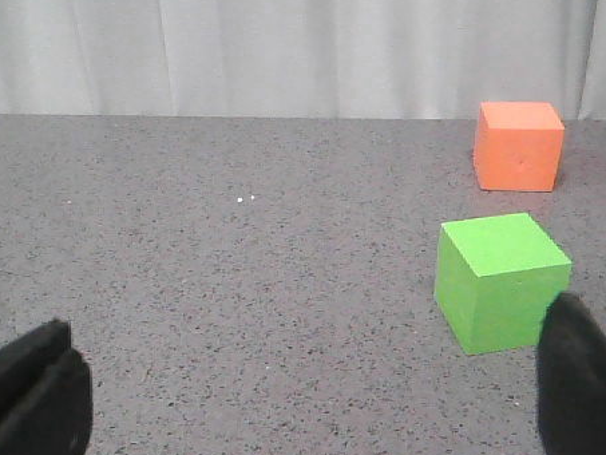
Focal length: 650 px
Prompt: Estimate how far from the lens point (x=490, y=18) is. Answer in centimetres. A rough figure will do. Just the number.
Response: 65

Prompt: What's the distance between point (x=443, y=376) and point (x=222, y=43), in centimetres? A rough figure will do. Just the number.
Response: 45

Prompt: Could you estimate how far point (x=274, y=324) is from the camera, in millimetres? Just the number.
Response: 437

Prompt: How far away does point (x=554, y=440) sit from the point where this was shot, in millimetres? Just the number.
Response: 96

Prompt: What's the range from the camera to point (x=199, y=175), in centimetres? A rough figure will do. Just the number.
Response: 62

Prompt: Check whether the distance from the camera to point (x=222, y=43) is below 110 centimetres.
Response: yes

